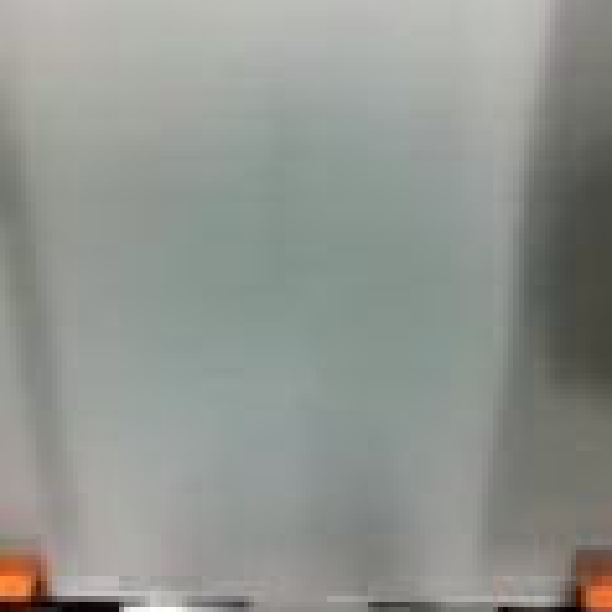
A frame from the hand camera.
Prompt: Can you tell how far pixel <168, 448> is from the camera?
Response: Approx. 36.1 cm.

Prompt: Let me know the depth of pixel <588, 272>.
Response: Approx. 32.2 cm.

Prompt: How far is pixel <49, 116> to pixel <526, 360>?
Response: Approx. 21.8 cm.

Prompt: If I'm looking through this camera, how far away is pixel <49, 116>?
Response: Approx. 31.2 cm.

Prompt: distance from camera to pixel <287, 412>?
Response: Approx. 35.2 cm.

Prompt: What's the range from the camera to pixel <500, 298>?
Response: Approx. 32.8 cm.

Prompt: More than 23 cm between the camera and pixel <121, 318>? (yes/no)
Response: Yes.

